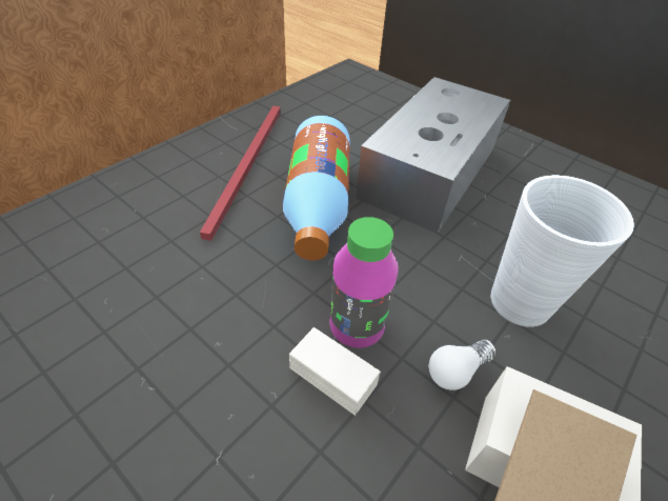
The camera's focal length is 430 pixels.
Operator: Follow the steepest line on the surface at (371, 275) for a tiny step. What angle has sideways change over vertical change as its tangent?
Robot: 26°.
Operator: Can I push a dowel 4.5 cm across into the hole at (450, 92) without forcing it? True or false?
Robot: False.
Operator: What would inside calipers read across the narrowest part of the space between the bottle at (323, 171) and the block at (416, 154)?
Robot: 1.0 cm.
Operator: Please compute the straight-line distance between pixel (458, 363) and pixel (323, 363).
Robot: 9.7 cm.
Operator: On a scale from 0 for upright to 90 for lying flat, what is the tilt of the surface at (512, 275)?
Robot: 6°.
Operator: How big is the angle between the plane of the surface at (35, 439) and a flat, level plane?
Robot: 0°.
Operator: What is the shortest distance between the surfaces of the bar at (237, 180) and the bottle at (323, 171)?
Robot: 5.1 cm.
